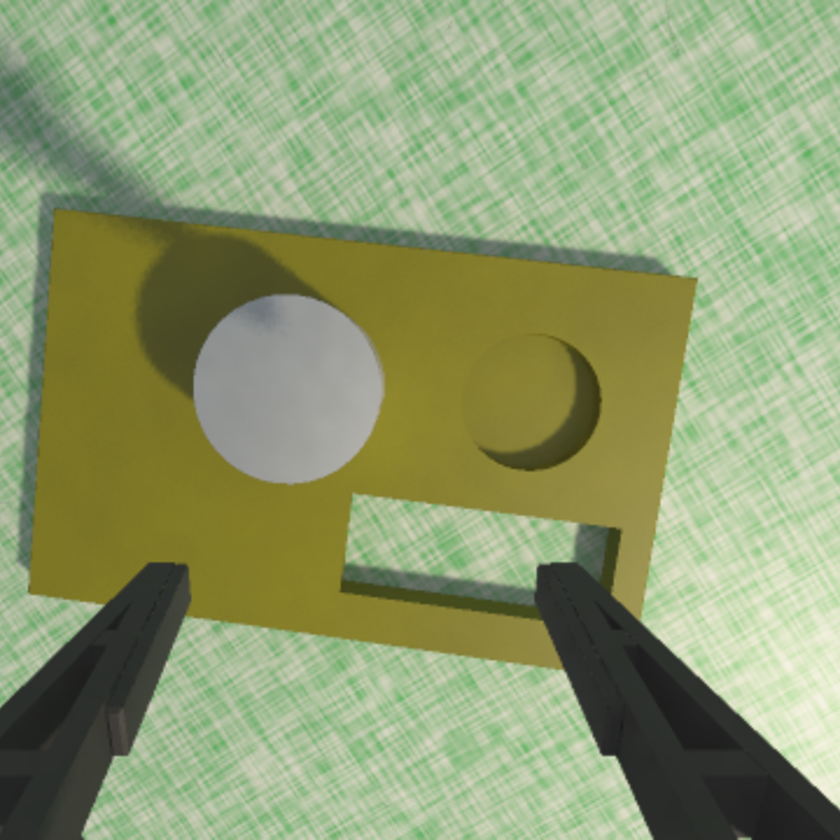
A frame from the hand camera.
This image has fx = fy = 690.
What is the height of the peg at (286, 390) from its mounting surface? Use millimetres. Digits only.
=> 33
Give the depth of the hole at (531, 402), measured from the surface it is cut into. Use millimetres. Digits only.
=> 8
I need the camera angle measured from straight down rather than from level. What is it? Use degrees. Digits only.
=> 6
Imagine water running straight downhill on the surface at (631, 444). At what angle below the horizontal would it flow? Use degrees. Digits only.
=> 0
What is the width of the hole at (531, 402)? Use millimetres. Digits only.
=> 43
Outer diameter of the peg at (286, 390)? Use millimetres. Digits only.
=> 51
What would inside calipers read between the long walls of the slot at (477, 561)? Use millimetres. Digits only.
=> 33
